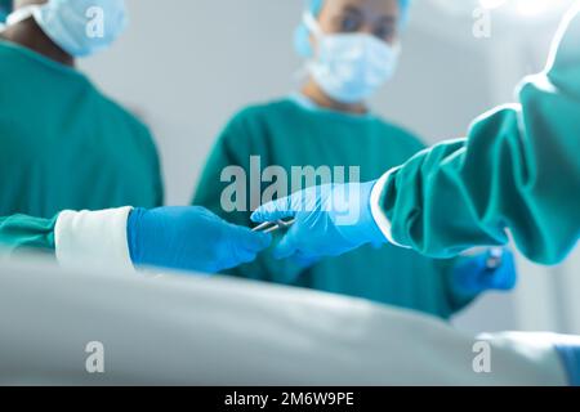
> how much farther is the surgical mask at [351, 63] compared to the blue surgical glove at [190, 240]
0.6 m
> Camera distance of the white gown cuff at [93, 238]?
1.1 m
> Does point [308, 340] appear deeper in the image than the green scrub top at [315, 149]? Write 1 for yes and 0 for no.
0
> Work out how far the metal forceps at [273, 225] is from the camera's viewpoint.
1.3 m
